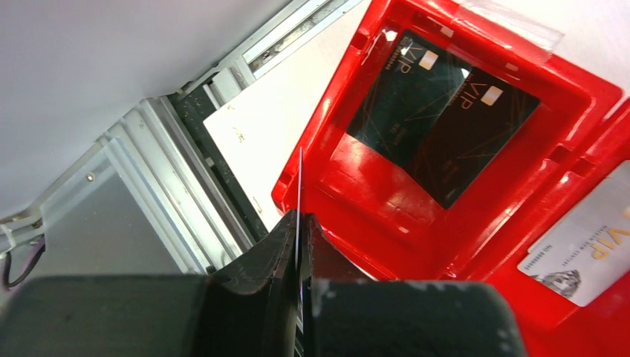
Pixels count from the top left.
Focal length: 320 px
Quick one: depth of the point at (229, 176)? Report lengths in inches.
The camera is 12.7in from the point at (229, 176).
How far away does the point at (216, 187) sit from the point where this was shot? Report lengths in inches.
13.0in, roughly.
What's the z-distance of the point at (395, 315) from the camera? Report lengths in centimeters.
I'd say 3.0cm.
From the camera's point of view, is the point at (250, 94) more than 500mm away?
no
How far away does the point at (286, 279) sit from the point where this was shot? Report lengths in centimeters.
Depth: 7.9cm.
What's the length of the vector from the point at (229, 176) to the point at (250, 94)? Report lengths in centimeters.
My estimate is 8.6cm.
